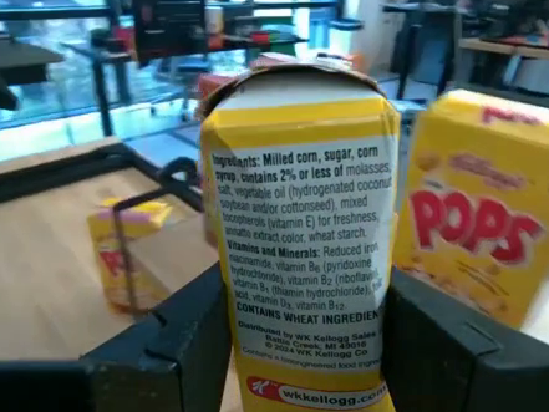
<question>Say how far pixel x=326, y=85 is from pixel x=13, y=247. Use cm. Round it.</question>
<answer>Best guess: 58cm.</answer>
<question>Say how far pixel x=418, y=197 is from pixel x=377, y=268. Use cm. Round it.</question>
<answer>Best guess: 14cm.</answer>
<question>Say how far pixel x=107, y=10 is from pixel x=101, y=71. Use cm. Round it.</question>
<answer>Best guess: 143cm.</answer>
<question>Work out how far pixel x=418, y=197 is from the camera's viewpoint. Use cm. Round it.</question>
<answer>I'd estimate 21cm.</answer>
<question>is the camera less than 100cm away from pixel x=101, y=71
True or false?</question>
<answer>False</answer>
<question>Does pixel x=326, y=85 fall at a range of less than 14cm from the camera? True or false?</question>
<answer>True</answer>
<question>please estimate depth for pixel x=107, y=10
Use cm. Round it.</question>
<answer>That's 346cm.</answer>
